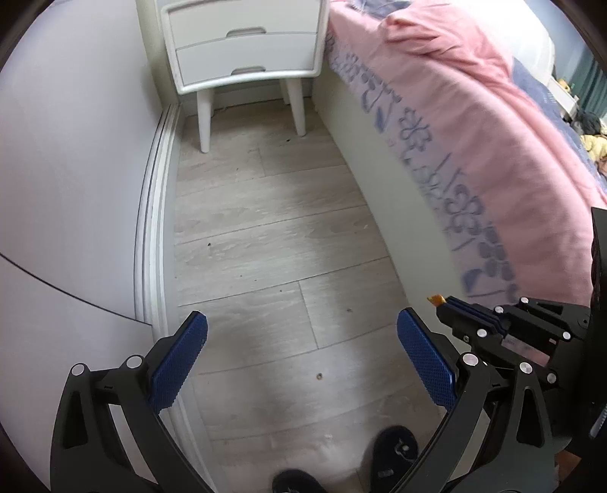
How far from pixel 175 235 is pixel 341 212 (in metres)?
0.453

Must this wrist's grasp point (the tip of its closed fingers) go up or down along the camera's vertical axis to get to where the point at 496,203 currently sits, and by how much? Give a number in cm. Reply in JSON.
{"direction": "up", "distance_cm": 9.3}

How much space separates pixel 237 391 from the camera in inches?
16.40

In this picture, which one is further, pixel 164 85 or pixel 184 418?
pixel 164 85

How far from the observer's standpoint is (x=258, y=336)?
1.561 ft

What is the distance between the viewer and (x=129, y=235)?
374 mm

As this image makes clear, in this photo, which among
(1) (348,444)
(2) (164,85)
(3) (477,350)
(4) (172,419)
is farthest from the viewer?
(2) (164,85)

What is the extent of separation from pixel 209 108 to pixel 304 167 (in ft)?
1.154

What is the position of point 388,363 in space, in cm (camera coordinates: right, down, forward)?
(19.7, 26.5, 46.4)

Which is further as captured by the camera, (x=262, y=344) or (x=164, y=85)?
(x=164, y=85)

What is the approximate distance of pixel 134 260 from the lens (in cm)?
38.1

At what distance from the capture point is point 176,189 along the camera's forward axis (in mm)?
622

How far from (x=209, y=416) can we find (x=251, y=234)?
453 millimetres

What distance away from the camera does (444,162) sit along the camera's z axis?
0.300 meters

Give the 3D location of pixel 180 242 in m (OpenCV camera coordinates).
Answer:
(-0.317, -0.015, 0.552)

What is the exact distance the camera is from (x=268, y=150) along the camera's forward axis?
717 mm

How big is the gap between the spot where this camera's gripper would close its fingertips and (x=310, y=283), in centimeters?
41.1

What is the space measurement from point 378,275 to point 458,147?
1.209 feet

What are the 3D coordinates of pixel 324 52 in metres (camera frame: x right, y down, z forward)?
(0.064, -0.547, 0.483)

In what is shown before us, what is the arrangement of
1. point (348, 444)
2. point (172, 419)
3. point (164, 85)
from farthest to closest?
point (164, 85), point (348, 444), point (172, 419)

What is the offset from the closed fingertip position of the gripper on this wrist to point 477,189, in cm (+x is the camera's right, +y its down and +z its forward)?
(24.5, -11.6, 12.1)

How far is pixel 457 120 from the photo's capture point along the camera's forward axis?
9.46 inches

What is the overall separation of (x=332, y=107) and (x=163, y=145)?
0.565m

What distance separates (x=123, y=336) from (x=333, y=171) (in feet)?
2.241

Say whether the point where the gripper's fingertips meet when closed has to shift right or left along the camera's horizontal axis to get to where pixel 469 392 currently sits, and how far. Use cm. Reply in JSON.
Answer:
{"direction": "right", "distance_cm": 5.5}

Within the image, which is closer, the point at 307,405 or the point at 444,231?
the point at 444,231

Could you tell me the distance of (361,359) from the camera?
0.467m
